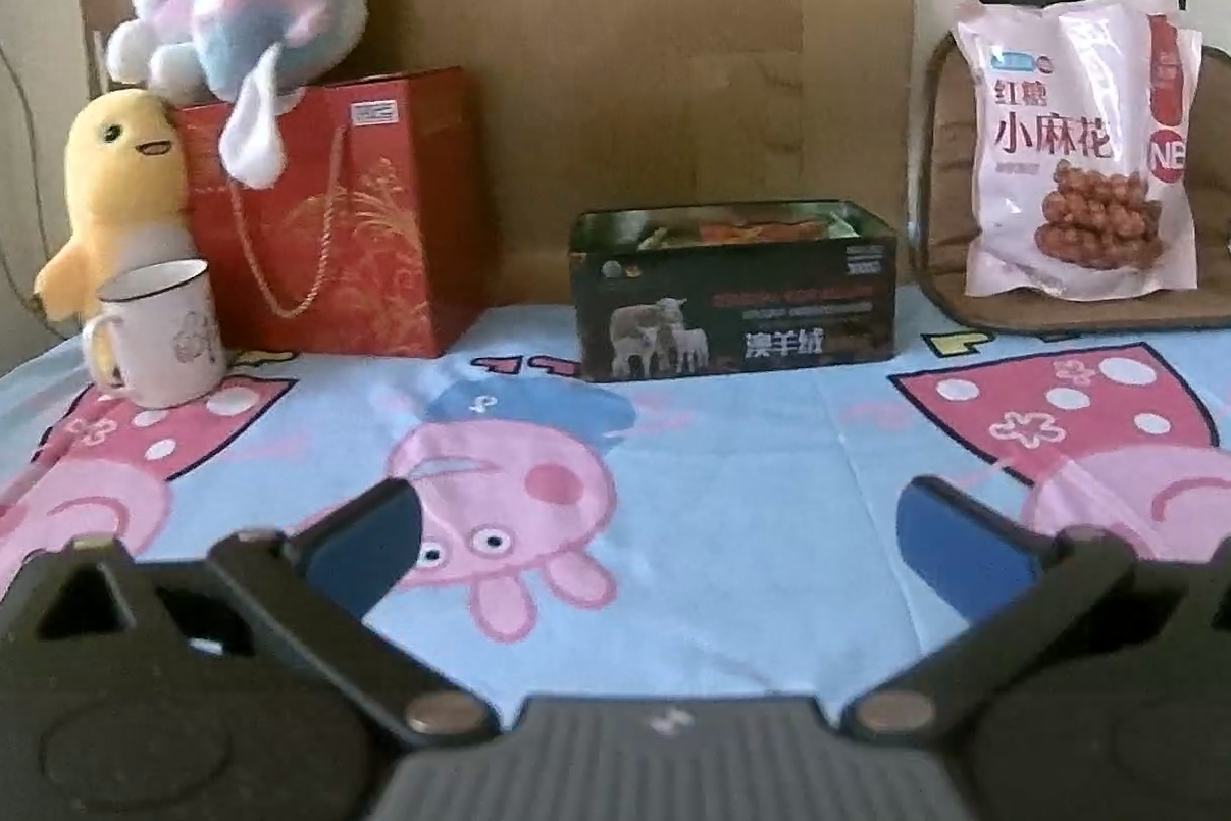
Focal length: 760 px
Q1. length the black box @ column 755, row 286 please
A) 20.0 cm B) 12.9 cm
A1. A

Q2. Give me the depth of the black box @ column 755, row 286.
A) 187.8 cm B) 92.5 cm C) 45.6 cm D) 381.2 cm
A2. C

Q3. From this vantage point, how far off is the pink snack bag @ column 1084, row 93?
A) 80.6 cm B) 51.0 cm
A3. B

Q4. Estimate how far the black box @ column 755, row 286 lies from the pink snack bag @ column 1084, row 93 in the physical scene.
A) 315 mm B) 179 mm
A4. A

